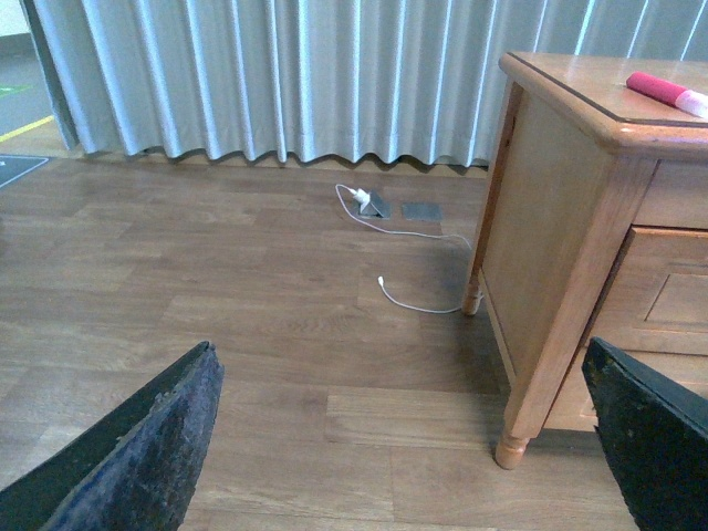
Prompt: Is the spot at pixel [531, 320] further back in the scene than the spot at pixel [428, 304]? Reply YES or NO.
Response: NO.

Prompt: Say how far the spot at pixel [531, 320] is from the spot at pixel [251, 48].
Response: ~52.3 inches.

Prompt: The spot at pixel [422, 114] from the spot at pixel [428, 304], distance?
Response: ~35.3 inches.

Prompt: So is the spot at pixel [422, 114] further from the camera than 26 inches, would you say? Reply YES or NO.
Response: YES.

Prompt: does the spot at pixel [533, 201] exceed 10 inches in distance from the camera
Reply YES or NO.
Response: YES.

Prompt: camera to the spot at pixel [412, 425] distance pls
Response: ~28.8 inches.

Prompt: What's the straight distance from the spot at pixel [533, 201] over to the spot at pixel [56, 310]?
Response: ~38.5 inches.

